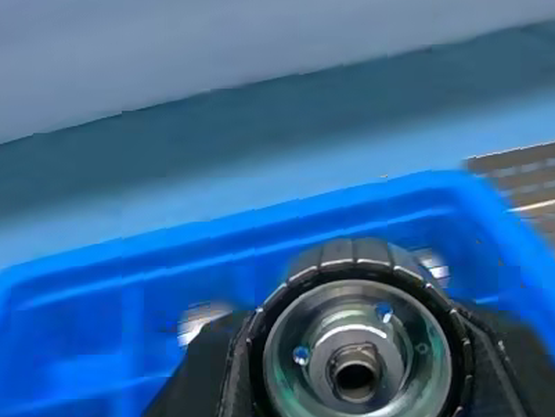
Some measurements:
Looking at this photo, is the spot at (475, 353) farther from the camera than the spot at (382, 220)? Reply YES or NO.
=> NO
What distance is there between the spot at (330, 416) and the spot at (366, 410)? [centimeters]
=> 0.6
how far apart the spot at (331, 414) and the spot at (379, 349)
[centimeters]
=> 1.4
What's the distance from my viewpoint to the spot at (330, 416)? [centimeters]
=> 8.4
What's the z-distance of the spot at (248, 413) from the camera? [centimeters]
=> 7.7
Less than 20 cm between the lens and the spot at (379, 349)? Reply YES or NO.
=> YES
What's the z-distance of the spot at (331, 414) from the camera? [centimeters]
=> 8.4
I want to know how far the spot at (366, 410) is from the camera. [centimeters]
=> 8.1
